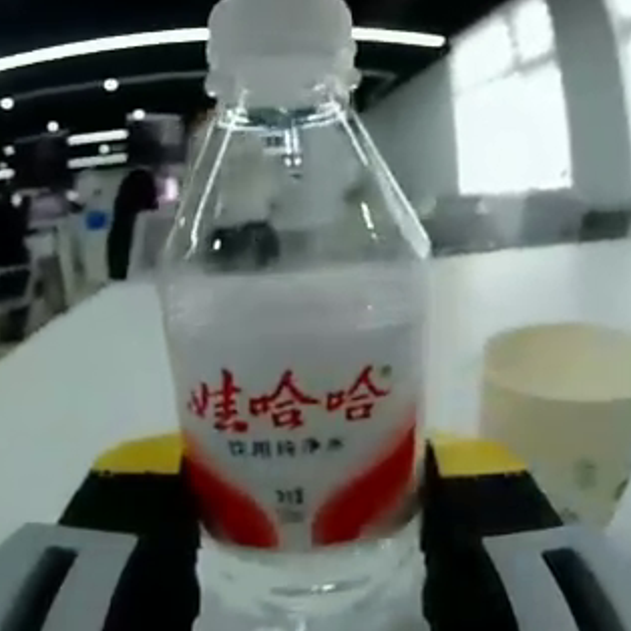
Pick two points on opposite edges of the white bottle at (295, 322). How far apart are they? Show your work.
Real span: about 5.0 cm
Endpoints: (164, 320), (424, 324)
Span in pixels = sqrt((424 - 164)^2 + (324 - 320)^2) = 260 px
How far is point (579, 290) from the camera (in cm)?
50.9
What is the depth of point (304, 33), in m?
0.08
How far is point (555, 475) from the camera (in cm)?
9.3
